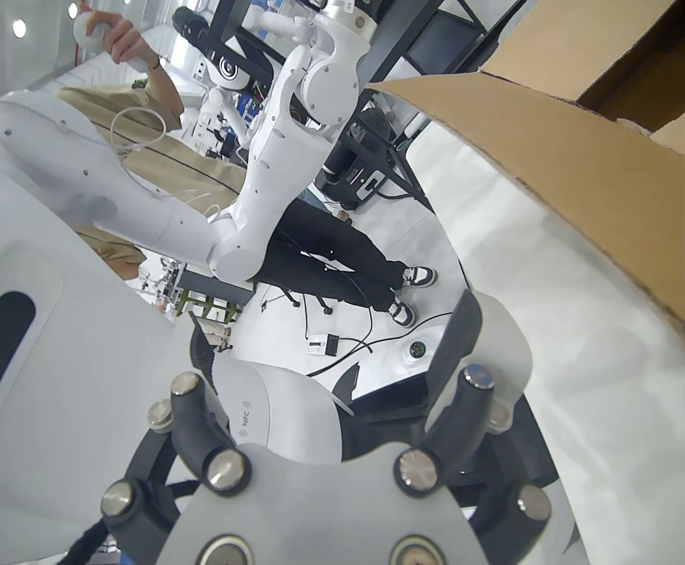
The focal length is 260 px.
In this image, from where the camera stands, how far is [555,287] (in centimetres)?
28.1

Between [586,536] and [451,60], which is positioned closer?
[586,536]

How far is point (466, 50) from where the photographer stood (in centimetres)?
101.2

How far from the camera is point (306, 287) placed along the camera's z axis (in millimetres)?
1002

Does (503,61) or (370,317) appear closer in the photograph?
(503,61)

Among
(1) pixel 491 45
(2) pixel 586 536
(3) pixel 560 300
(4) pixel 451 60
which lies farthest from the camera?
(4) pixel 451 60

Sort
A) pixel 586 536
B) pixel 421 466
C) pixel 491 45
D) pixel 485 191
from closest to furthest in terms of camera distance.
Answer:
pixel 421 466 < pixel 586 536 < pixel 485 191 < pixel 491 45

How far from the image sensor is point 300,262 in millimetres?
959

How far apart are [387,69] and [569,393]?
701 millimetres

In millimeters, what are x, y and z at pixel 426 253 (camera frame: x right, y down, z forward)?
(464, -176, 1264)

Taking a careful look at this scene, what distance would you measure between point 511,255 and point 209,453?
0.385 m

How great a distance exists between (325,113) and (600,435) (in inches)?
18.37

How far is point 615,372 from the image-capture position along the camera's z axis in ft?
0.731

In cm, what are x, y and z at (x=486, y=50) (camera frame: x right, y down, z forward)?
(52.7, -82.5, 78.7)

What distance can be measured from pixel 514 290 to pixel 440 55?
142.5 cm

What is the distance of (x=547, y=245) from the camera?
0.980ft

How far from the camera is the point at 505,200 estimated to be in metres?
0.354

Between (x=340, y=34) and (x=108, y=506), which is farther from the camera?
(x=340, y=34)

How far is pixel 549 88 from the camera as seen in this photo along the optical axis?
0.174 m

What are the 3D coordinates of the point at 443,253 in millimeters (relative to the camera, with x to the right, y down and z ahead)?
(519, -168, 1193)

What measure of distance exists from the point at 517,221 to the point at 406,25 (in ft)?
1.737

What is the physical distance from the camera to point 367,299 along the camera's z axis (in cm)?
114.0

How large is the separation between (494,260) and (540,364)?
0.456 ft
